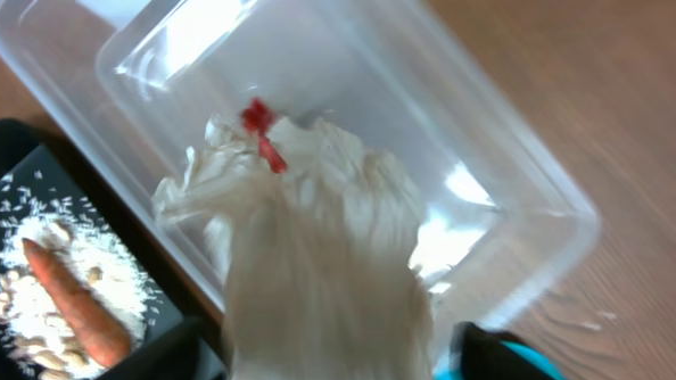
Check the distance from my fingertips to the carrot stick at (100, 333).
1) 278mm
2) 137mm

1

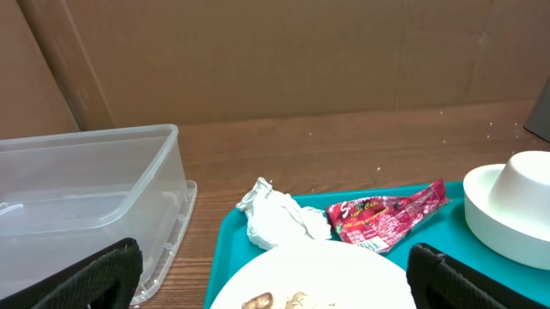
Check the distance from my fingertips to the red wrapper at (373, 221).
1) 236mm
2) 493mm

1

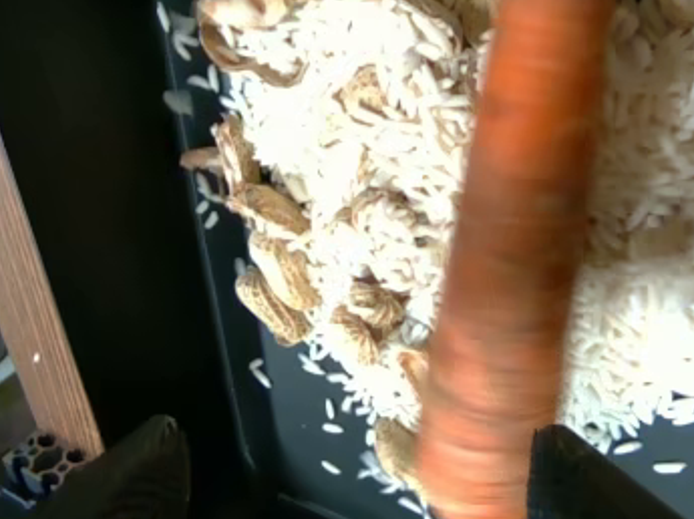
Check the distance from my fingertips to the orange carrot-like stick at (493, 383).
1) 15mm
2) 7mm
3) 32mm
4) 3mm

3

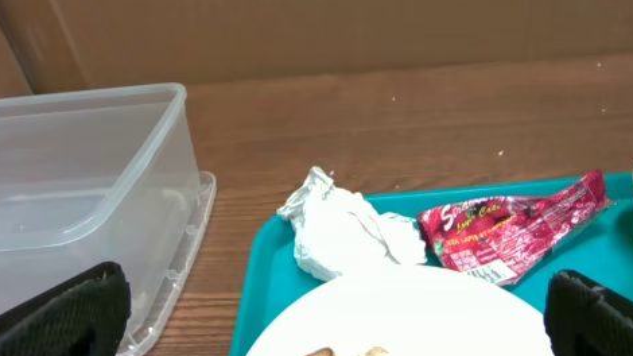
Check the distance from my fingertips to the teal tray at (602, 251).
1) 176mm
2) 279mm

2

